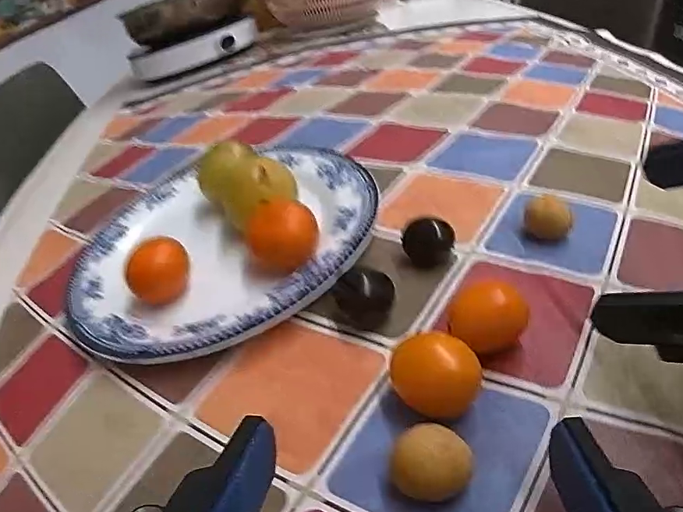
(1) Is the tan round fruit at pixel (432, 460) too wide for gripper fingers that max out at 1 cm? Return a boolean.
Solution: true
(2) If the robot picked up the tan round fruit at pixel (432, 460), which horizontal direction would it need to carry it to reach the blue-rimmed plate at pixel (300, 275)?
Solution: left
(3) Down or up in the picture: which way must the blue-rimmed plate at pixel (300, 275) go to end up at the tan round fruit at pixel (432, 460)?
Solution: down
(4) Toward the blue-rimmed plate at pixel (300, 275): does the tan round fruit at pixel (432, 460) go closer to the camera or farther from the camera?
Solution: farther
